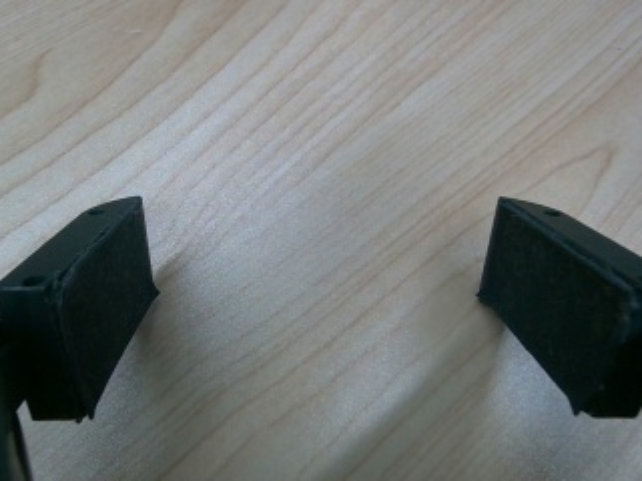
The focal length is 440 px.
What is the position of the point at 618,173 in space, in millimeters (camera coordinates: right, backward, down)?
(84, -128, -19)

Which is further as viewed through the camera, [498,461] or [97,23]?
[97,23]

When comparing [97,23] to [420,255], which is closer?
[420,255]

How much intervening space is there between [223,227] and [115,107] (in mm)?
51

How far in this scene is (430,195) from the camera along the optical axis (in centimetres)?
12.0

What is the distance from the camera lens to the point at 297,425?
9.3cm

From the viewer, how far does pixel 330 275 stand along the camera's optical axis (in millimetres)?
108

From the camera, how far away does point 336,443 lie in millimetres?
93

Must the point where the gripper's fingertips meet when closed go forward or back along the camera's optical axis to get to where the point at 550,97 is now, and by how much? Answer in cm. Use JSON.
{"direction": "forward", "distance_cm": 2.5}

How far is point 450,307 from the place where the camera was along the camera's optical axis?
0.352 ft

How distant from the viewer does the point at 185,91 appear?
4.99 inches

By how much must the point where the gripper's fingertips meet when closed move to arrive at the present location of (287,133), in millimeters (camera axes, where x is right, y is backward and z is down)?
(-12, -11, -37)

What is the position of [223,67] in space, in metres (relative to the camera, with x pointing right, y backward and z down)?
(-0.030, -0.132, -0.054)

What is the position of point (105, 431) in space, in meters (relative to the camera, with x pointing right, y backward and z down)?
(-0.046, -0.089, 0.041)

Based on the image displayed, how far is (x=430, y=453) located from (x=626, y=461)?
0.042 meters

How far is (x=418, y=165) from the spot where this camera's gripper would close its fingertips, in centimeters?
3.8

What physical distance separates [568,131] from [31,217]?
0.500 feet

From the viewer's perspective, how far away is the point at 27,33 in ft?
0.430

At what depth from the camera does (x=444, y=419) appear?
0.097 meters

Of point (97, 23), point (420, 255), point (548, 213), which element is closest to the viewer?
point (548, 213)

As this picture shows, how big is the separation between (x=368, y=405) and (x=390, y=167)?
63mm

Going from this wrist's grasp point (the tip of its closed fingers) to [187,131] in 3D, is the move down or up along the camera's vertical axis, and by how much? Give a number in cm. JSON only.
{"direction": "up", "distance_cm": 3.8}

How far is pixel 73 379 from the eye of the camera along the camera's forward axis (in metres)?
0.062

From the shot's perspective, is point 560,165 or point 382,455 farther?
point 560,165

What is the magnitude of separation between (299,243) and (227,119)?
0.144ft

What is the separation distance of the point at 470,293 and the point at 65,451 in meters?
0.098

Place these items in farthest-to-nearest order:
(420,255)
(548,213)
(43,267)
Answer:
(420,255) > (548,213) > (43,267)
